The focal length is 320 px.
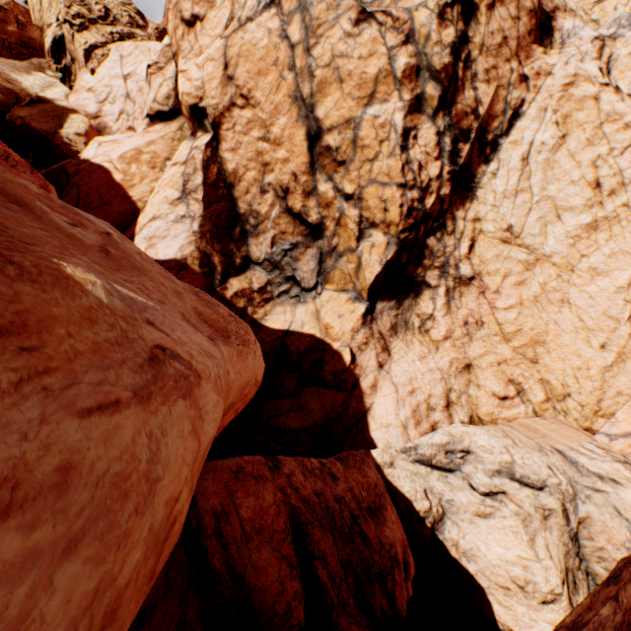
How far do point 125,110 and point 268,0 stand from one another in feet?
81.8

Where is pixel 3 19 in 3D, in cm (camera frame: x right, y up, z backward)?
(-3749, 3560, -3791)

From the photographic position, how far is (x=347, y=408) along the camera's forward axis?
1388cm

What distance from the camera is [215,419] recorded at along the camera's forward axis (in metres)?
4.25

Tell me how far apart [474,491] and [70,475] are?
44.1 ft

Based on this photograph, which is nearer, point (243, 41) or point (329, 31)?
point (329, 31)

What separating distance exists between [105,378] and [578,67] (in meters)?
23.5

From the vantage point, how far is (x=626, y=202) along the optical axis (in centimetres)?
1543

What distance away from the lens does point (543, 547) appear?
33.6 ft

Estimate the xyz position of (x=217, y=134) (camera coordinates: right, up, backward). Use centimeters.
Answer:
(-520, 959, -1672)

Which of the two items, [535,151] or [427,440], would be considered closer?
[427,440]

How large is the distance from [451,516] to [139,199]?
2182 centimetres

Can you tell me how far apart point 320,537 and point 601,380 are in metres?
14.9

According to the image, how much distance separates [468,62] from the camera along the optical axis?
14.4 metres

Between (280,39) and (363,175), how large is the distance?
7.39m

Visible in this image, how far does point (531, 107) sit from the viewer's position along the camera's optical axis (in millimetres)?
15523

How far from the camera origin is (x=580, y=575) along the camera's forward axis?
10.5 metres

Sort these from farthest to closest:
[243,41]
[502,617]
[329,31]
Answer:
[243,41]
[329,31]
[502,617]

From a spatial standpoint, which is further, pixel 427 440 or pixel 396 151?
pixel 396 151

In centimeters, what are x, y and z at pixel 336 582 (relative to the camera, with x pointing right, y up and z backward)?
(52, -659, -780)

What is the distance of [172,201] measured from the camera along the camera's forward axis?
1611 cm

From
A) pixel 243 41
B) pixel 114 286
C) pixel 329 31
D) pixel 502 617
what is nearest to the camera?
pixel 114 286

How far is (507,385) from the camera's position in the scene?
592 inches
